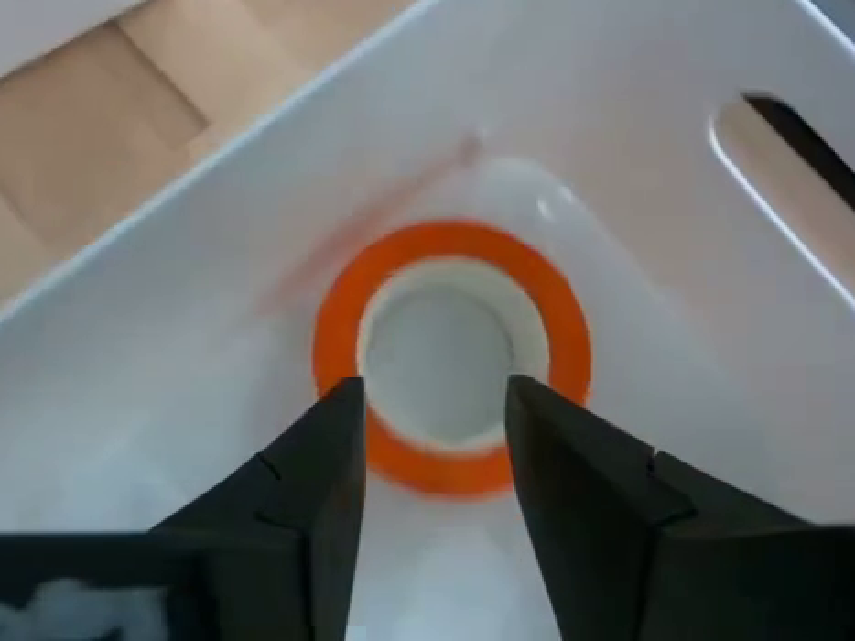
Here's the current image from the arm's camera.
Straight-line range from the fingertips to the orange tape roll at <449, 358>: 36 mm.
